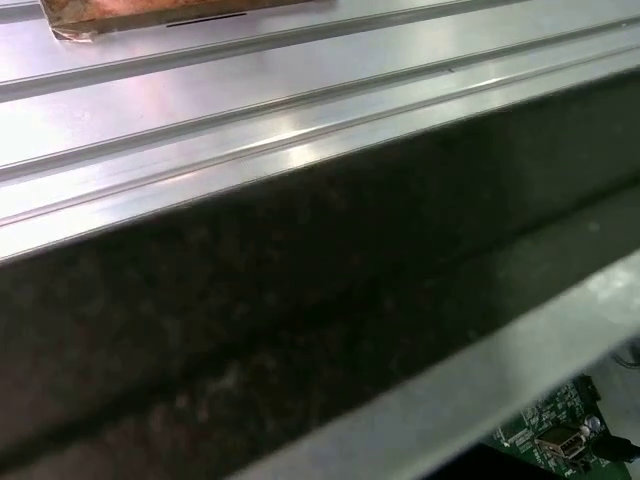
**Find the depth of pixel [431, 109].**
21.3 cm.

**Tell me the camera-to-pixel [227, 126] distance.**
18.7 cm.

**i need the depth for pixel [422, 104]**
21.3 cm.

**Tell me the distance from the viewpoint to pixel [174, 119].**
18.2 cm.

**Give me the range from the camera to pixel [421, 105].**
21.3 cm.

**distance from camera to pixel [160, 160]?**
17.7 cm.

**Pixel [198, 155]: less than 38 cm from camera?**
Yes.

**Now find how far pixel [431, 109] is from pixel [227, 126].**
10.9 cm.

